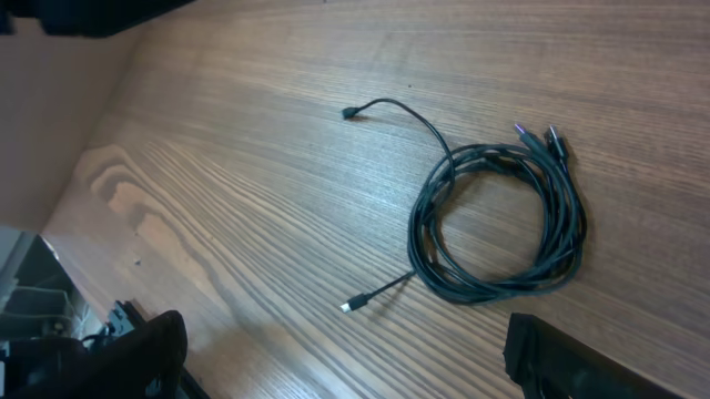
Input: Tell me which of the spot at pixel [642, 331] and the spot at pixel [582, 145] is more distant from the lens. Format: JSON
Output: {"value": "spot at pixel [582, 145]"}
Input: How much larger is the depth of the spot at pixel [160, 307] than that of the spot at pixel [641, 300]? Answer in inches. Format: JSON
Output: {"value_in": 9.6}
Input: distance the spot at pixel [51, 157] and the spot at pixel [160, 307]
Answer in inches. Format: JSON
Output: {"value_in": 19.0}
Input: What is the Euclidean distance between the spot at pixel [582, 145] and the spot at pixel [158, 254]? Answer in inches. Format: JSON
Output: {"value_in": 20.7}
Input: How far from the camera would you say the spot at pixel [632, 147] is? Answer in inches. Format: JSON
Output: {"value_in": 10.1}
